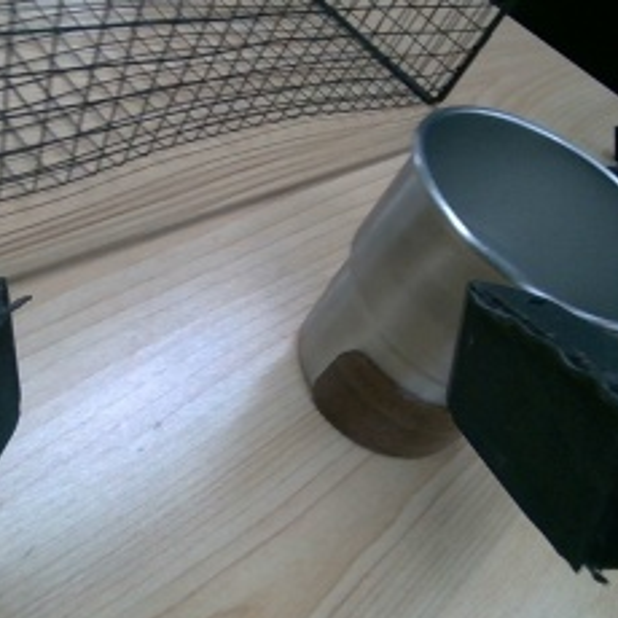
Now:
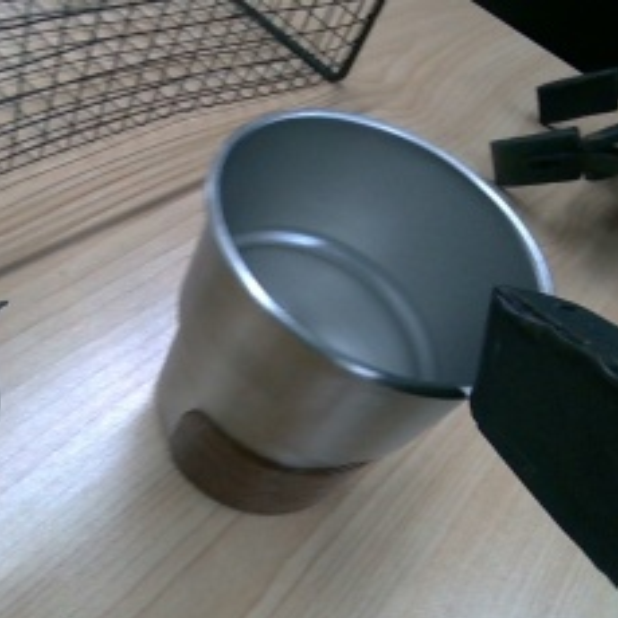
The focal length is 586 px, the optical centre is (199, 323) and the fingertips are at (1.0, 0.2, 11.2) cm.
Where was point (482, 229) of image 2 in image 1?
out of view
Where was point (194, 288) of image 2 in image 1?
[386, 237]
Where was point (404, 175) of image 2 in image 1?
[552, 175]
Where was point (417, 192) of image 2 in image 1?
[562, 190]
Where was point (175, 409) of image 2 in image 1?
[329, 353]
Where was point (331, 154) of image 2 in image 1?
[494, 149]
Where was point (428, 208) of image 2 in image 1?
[569, 204]
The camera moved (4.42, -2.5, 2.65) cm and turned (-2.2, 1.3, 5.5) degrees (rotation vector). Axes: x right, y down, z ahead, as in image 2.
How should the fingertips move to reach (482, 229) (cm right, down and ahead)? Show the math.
Match in image 1: out of view, so can't triangulate
Depth: about 14.5 cm
Right of the camera = (x - centre x) * depth / focal length = (482 - 199) * 14.5 / 586 = 7.0 cm
Down from the camera = (y - centre y) * depth / focal length = (229 - 323) * 14.5 / 586 = -2.3 cm
From the fingertips = (right, down, depth) - fingertips = (7.0, -2.3, 14.5) - (1.0, 0.2, 11.2) = (6.0, -2.5, 3.3) cm
Is that point where the fingertips would close? no
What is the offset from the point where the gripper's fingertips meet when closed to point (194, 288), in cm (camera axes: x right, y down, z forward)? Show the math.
Match in image 1: (386, 237)
Lens distortion: small
Without the rotation = (386, 237) rotated by (2.2, -1.3, -5.5) degrees = (363, 198)
Disparity in x = 363 - 194 = 169 px
Pixels from centre = 363 - 199 = 164 px
Depth = (focal length * move right - pixels from centre * move ahead) / disparity = (586 * 4.42 - 164 * 2.65) / 169 = (2590.12 - 434.6) / 169 = 2155.52 / 169 = 12.8 cm
Right of the camera = (x - centre x) * depth / focal length = (194 - 199) * 12.8 / 586 = -0.1 cm
Down from the camera = (y - centre y) * depth / focal length = (288 - 323) * 12.8 / 586 = -0.8 cm
From the fingertips = (right, down, depth) - fingertips = (-0.1, -0.8, 12.8) - (1.0, 0.2, 11.2) = (-1.1, -1.0, 1.6) cm
Is that point where the fingertips would close? no
